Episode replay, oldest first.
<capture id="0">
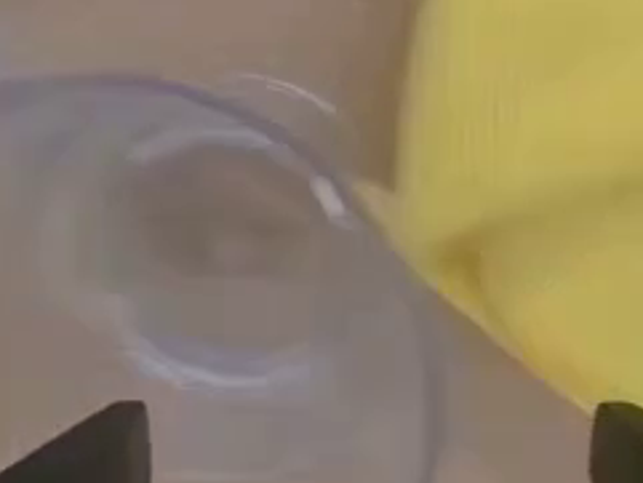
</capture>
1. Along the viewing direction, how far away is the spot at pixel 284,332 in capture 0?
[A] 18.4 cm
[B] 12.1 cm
[A]
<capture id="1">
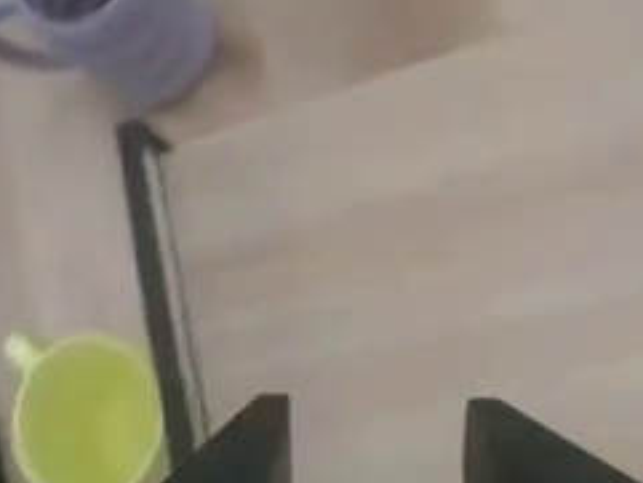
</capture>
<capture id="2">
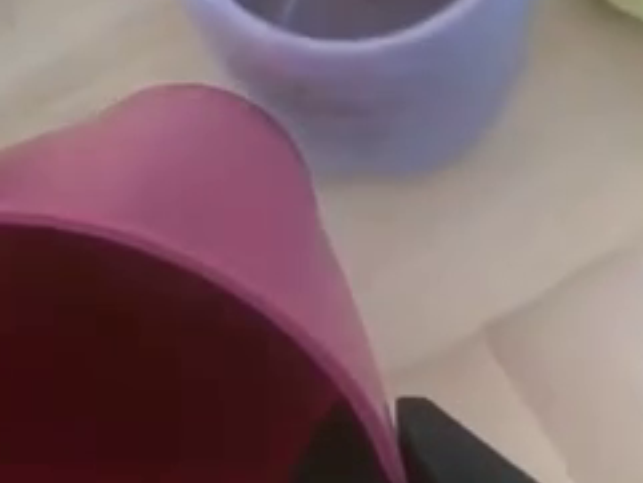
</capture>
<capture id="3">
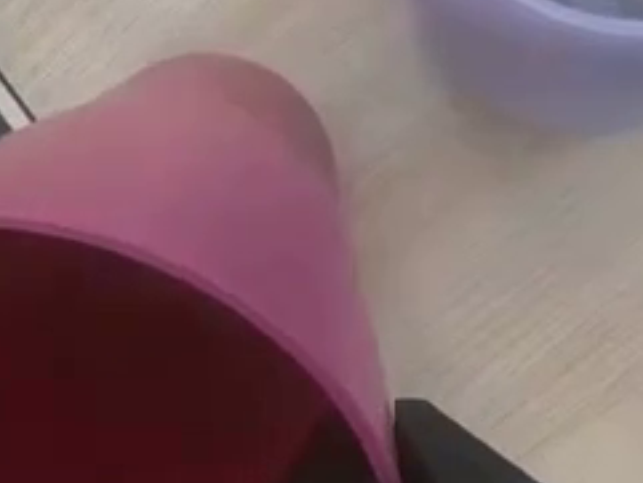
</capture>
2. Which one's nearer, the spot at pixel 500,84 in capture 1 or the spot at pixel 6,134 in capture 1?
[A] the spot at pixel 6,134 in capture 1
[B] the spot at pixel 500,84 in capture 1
[B]
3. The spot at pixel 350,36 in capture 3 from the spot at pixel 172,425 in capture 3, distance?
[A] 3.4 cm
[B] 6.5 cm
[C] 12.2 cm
[C]
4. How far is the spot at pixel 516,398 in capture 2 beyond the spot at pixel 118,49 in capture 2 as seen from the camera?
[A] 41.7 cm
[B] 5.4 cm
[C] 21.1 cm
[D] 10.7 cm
[D]
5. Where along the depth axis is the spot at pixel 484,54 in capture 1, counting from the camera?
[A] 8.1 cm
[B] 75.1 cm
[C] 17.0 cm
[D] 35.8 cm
[D]
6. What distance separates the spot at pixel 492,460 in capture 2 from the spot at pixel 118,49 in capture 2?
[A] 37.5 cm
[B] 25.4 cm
[B]
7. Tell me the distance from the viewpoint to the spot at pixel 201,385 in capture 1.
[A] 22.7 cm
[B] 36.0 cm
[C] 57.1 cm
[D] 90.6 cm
[B]
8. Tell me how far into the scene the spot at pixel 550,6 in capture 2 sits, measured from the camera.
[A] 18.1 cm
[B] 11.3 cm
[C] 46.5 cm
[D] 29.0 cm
[D]
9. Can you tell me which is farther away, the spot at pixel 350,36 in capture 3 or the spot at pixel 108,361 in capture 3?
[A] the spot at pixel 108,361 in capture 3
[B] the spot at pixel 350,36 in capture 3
[B]
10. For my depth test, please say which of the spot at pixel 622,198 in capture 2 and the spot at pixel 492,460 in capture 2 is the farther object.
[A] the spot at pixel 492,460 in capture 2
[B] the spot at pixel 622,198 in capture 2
[B]
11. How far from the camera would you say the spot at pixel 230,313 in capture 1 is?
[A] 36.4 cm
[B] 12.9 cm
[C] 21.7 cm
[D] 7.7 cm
[A]
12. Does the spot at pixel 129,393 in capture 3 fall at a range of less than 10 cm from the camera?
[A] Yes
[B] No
[B]
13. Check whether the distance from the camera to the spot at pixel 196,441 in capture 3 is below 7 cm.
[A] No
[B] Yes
[A]
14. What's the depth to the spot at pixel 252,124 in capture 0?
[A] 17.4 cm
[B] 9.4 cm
[A]
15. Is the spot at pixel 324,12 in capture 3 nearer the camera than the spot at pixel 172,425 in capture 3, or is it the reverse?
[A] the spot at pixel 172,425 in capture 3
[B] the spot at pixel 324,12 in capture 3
[A]
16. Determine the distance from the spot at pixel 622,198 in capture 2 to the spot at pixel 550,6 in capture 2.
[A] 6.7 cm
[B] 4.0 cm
[A]
